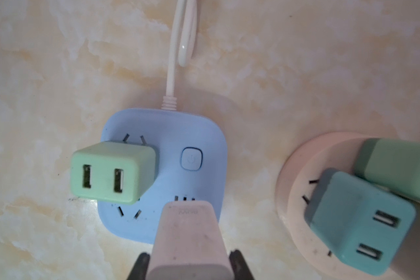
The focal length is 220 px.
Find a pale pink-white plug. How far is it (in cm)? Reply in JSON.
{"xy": [188, 242], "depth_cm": 8.8}
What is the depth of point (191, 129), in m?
0.159
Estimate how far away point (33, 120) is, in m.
0.202
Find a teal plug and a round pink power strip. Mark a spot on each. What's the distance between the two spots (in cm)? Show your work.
Teal plug: pixel (353, 221), depth ≈ 11.4 cm
Round pink power strip: pixel (295, 202), depth ≈ 15.9 cm
Gap across the image ≈ 0.9 cm
Depth gap = 15.9 - 11.4 = 4.5 cm
Total distance = √(gap across the image² + depth gap²) = √(0.9² + 4.5²) = 4.6 cm
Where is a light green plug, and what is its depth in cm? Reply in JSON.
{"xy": [110, 174], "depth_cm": 12.0}
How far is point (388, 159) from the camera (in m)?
0.123
